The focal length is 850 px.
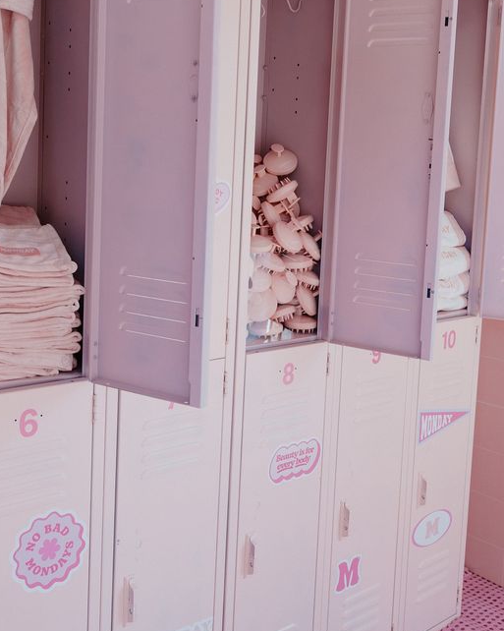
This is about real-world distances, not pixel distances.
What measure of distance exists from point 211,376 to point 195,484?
325 mm

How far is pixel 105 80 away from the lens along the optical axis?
2.15 meters

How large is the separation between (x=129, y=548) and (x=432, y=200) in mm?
1372

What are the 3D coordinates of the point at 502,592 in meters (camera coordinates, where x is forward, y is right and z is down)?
(4.01, 1.15, 1.27)

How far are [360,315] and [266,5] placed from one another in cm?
117

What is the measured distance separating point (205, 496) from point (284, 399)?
43 cm

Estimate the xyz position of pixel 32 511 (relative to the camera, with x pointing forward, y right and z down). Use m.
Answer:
(2.18, -0.57, 0.51)

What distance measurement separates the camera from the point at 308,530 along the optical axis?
9.70ft

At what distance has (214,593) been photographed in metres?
2.68

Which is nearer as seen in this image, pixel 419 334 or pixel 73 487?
pixel 73 487

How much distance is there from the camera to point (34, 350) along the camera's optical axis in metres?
2.19

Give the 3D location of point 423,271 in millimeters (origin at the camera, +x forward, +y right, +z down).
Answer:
(2683, 536, -137)

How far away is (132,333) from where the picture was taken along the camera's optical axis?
217cm

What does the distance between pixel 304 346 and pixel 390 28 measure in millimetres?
1054

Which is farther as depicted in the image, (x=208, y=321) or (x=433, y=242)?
(x=433, y=242)

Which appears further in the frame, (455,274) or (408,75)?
(455,274)

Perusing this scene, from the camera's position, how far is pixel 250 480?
2730 mm

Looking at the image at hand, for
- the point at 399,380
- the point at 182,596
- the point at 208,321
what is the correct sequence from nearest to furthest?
the point at 208,321 → the point at 182,596 → the point at 399,380

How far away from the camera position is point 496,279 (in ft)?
11.3

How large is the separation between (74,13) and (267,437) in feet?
4.65

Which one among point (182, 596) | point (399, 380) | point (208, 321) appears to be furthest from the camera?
point (399, 380)

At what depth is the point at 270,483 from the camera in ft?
9.19

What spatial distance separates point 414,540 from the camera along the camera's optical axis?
3414 millimetres
